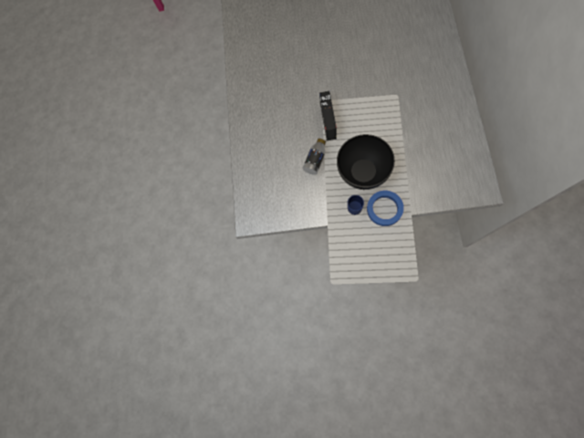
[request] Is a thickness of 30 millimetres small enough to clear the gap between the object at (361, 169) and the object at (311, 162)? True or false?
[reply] true
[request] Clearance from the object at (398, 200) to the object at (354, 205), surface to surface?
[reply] approximately 13 millimetres
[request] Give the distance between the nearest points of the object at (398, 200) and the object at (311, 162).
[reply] approximately 185 millimetres
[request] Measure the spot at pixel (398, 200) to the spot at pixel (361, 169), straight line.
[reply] approximately 157 millimetres
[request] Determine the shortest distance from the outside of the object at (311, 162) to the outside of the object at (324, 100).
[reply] approximately 15 millimetres
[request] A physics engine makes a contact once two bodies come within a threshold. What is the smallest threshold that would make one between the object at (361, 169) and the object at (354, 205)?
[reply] approximately 18 millimetres
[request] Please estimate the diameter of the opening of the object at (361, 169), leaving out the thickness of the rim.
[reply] approximately 167 millimetres
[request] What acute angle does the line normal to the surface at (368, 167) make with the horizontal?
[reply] approximately 89 degrees
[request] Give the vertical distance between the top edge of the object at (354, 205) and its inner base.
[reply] approximately 54 millimetres
